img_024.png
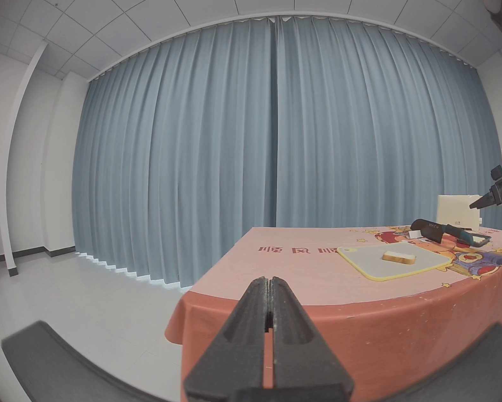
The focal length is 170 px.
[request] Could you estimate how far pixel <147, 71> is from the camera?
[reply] approx. 1.47 m
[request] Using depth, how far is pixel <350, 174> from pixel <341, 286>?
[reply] approx. 1.15 m
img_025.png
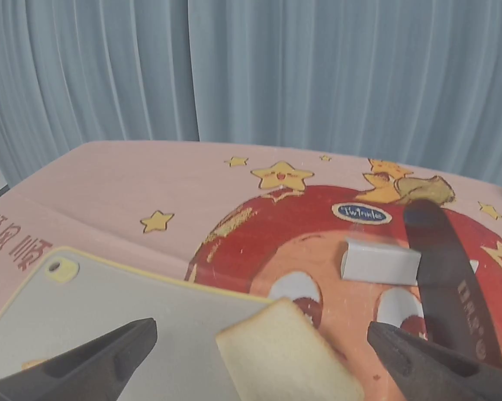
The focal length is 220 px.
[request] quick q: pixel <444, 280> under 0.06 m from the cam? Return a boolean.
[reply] false
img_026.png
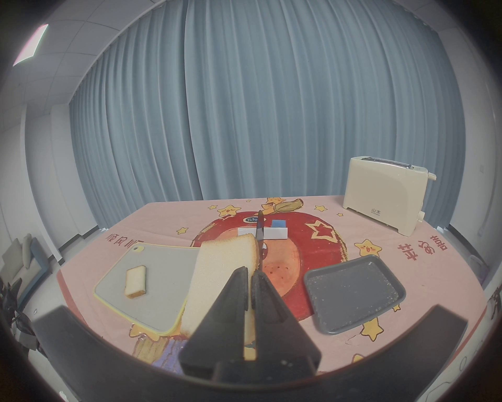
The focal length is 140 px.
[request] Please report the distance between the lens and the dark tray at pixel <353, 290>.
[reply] approx. 0.15 m
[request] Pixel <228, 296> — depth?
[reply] approx. 0.06 m
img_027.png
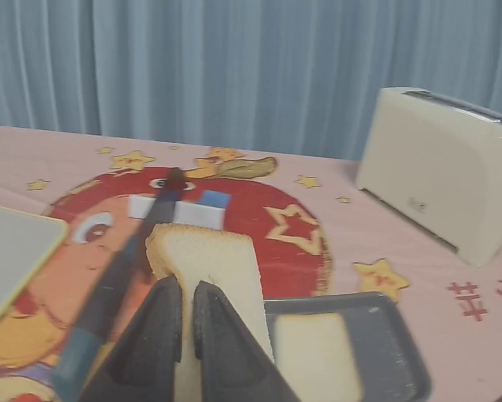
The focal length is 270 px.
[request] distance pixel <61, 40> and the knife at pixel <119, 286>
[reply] approx. 1.18 m
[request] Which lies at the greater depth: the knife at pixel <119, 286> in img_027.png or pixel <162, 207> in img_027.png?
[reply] pixel <162, 207> in img_027.png
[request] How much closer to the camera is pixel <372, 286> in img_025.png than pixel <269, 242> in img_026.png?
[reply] 0.15 m
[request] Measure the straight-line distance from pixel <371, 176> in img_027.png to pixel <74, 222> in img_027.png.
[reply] approx. 0.42 m
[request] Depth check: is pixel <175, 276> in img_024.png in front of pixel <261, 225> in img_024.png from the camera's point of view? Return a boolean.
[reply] false
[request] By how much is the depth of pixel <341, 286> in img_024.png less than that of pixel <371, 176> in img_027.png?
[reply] 0.16 m
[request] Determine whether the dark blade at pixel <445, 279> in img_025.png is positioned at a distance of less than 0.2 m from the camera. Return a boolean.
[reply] true
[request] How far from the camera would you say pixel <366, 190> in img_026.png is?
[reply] approx. 0.30 m
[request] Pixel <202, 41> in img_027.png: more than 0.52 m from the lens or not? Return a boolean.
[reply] true
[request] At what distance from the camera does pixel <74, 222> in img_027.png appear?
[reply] approx. 0.29 m
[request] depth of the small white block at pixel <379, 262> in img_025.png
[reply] approx. 0.15 m
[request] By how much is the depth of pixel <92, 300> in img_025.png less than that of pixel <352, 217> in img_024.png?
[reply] 1.00 m
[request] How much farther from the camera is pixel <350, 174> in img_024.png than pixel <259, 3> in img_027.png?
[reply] 0.39 m
